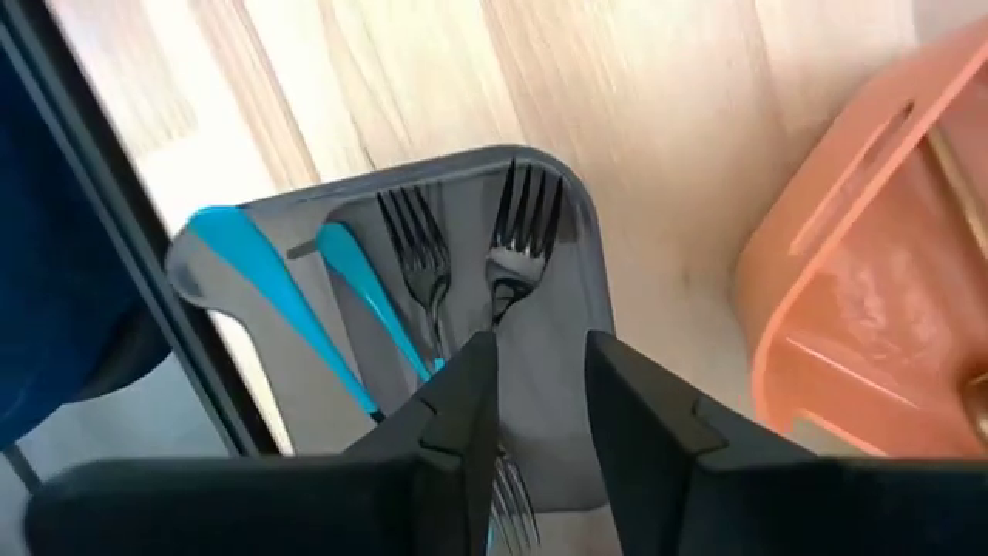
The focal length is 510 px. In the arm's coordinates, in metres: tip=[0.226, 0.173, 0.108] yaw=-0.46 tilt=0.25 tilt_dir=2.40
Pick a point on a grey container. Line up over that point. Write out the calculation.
Grey container: at (575, 264)
Going straight down, the gripper lands at: (581, 243)
Error right in the image ≈ -0.002 m
Error up in the image ≈ -0.010 m
Image right, in the arm's axes = (cos(yaw), sin(yaw)) = (cos(-0.46), sin(-0.46)) = (0.896, -0.444)
Image up, in the arm's axes = (-sin(yaw), cos(yaw)) = (0.444, 0.896)
Move = error right × image right + error up × image up = -0.002 × (0.896, -0.444) + (-0.010) × (0.444, 0.896) = (-0.006, -0.008) m
Target = tip + move = (0.226, 0.173) + (-0.006, -0.008) = (0.220, 0.165) m
Distance to move = √((-0.006)² + (-0.008)²) = 0.010 m
Lined up already (within 0.02 m)? 0.010 < 0.02, so yes
